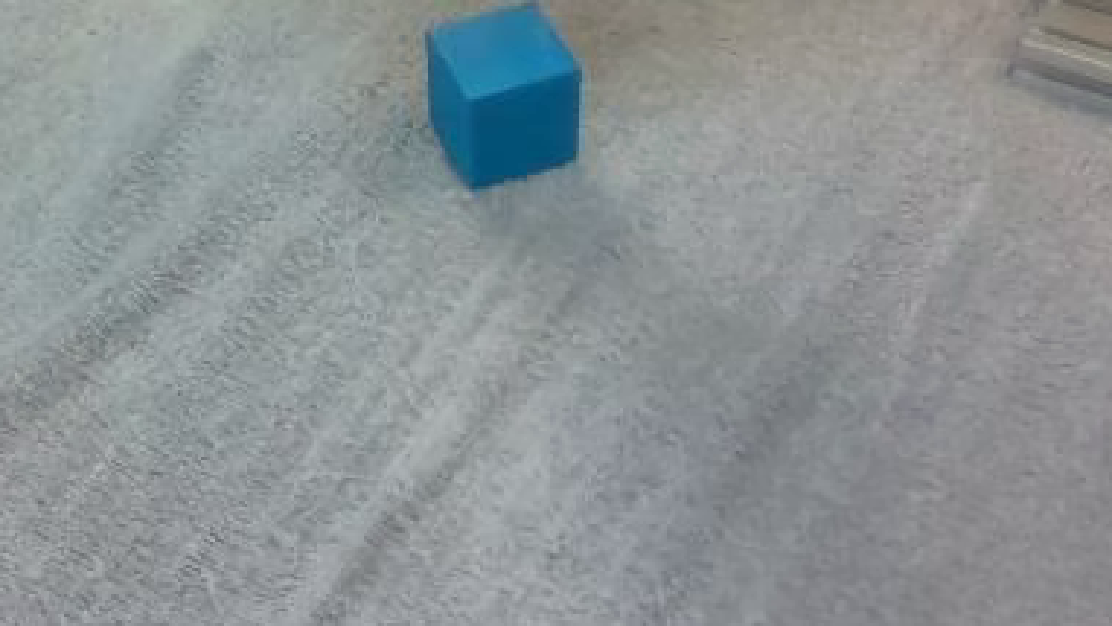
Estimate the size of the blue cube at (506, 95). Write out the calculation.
Physical size ≈ 5.4 cm
Edge pixels: (485, 16), (527, 174)
Size in pixels = √((527 − 485)² + (174 − 16)²) = 163 px
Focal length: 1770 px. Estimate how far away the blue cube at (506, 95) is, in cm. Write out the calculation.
Distance from the camera = focal length × physical size / size in pixels = 1770 × 5.4 / 163 = 58.6 cm
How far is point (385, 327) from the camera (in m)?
0.55
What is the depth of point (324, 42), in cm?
64.8
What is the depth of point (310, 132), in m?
0.61
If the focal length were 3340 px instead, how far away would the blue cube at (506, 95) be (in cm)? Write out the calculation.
Distance from the camera = focal length × physical size / size in pixels = 3340 × 5.4 / 163 = 110.7 cm
